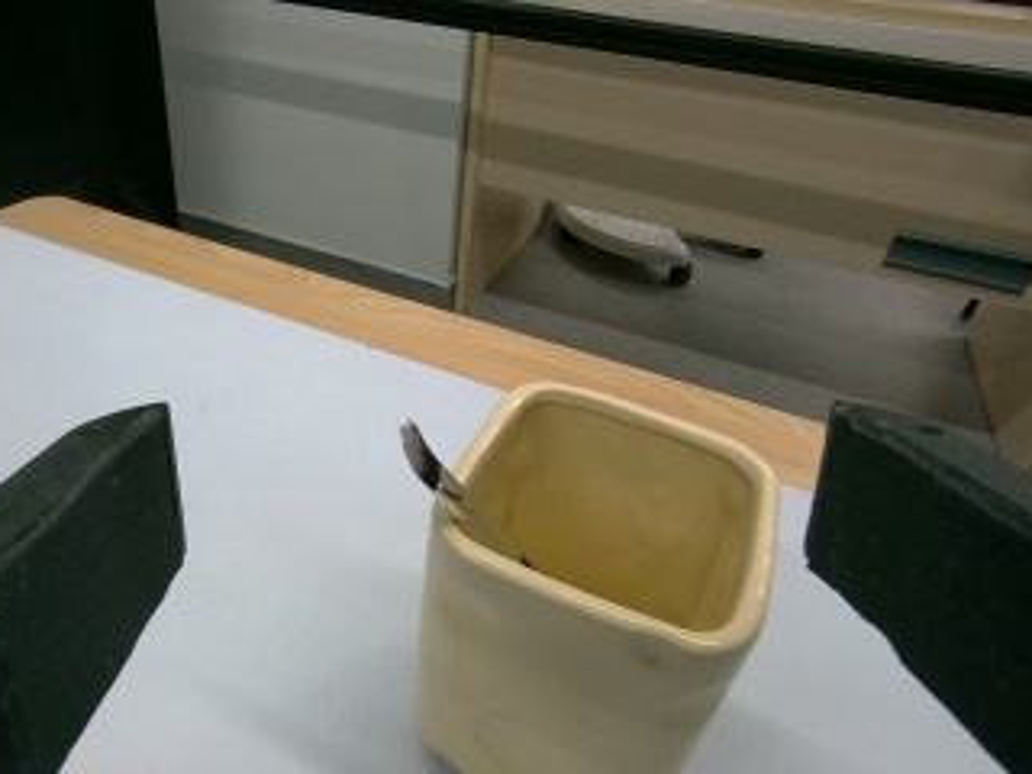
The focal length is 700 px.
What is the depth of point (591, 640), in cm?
15.8
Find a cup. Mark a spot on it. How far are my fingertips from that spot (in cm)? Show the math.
Where the fingertips would meet: pixel (489, 427), depth ≈ 11.2 cm
Cup: pixel (585, 646), depth ≈ 16.0 cm
Ahead = object depth − fingertip depth = 16.0 − 11.2 = 4.8 cm
Right of the fingertips ≈ 2.6 cm
Down from the fingertips ≈ 5.3 cm
Total distance = √(ahead² + right² + down²) = √(4.8² + 2.6² + 5.3²) = 7.6 cm
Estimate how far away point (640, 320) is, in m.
1.695
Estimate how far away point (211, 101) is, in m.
1.648
